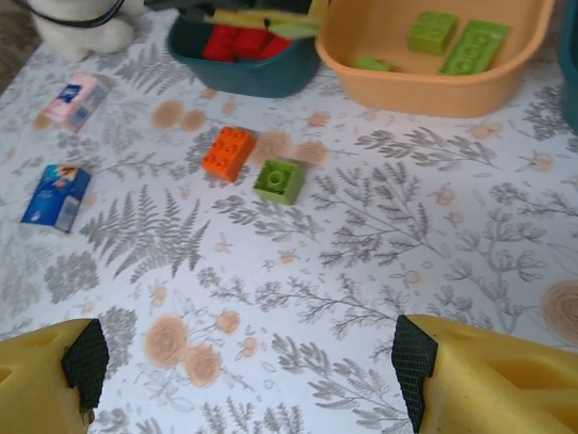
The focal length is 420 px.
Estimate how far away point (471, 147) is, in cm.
32.4
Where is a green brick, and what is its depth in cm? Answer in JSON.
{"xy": [470, 58], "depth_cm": 34.4}
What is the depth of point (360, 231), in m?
0.327
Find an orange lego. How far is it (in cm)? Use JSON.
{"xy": [224, 161], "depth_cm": 38.5}
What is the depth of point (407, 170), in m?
0.336
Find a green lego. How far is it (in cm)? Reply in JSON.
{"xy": [278, 183], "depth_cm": 35.2}
